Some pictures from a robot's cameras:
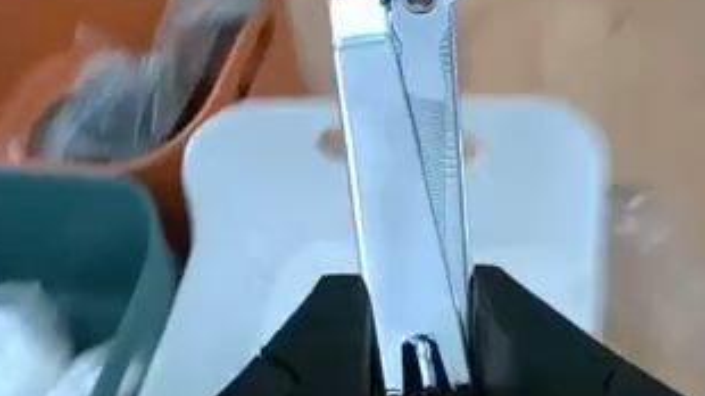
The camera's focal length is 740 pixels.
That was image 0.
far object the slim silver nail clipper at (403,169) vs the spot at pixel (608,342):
The spot at pixel (608,342).
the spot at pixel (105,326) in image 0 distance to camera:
309mm.
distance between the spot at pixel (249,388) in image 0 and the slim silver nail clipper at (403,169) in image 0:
43mm.
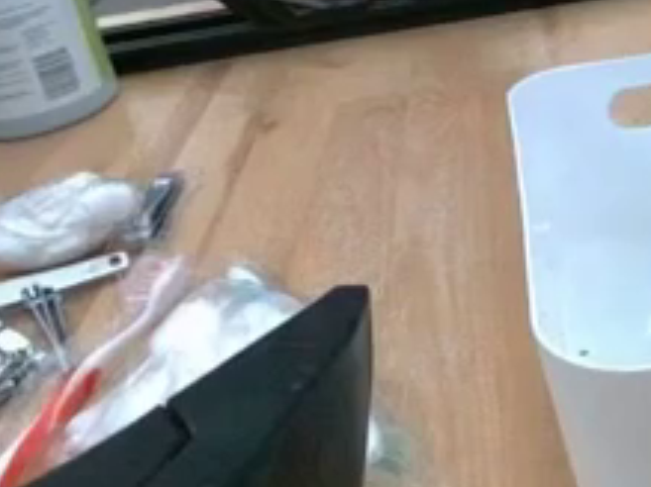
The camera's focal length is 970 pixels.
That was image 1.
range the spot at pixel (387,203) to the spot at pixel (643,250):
144mm.
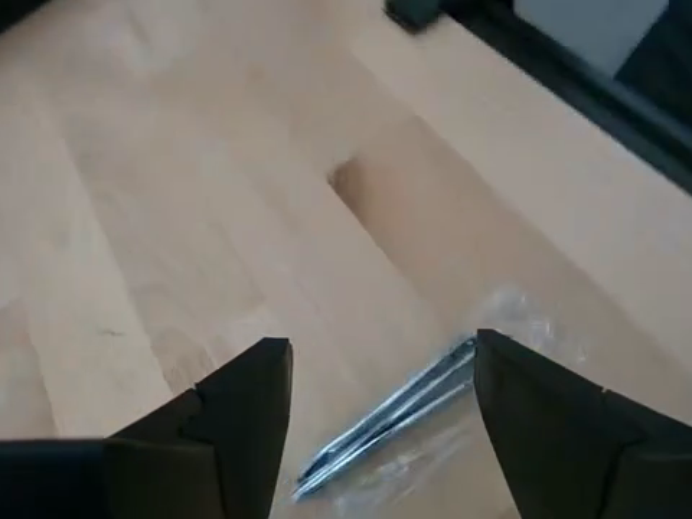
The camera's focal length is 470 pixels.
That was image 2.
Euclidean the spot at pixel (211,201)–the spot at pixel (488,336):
140mm.
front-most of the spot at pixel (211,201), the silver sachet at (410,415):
The silver sachet at (410,415).
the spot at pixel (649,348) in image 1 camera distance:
344mm.
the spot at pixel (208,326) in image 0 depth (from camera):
262mm.
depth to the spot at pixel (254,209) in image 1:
521mm.
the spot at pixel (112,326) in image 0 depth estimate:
308mm.
